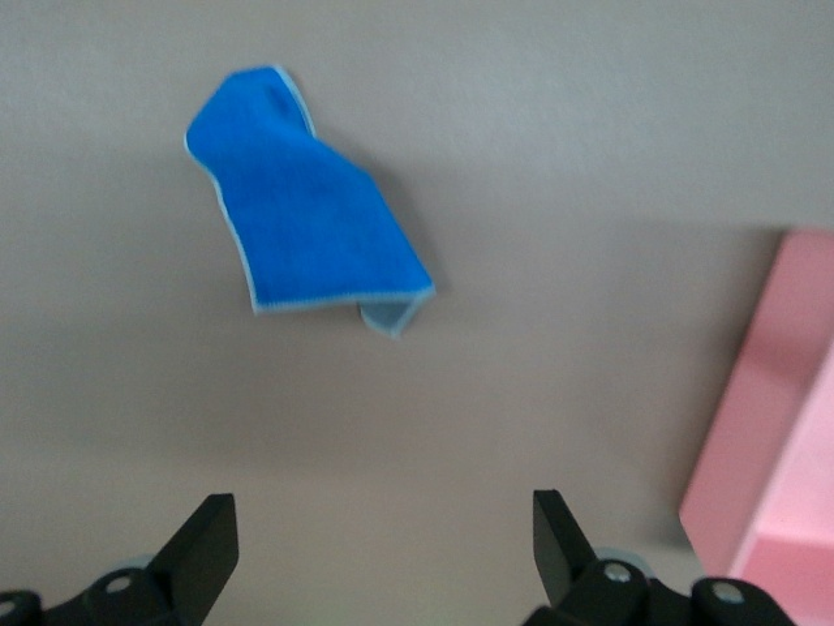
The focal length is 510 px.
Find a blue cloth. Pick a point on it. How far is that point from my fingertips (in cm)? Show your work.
Where the fingertips would meet: at (386, 498), depth ≈ 16.4 cm
Blue cloth: at (317, 234), depth ≈ 41.8 cm
Ahead = object depth − fingertip depth = 41.8 − 16.4 = 25.4 cm
Right of the fingertips ≈ -7.4 cm
Down from the fingertips ≈ -12.7 cm
Total distance = √(ahead² + right² + down²) = √(25.4² + (-7.4)² + (-12.7)²) = 29.3 cm
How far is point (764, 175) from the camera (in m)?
0.396
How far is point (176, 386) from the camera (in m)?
0.479
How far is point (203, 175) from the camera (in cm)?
41.4
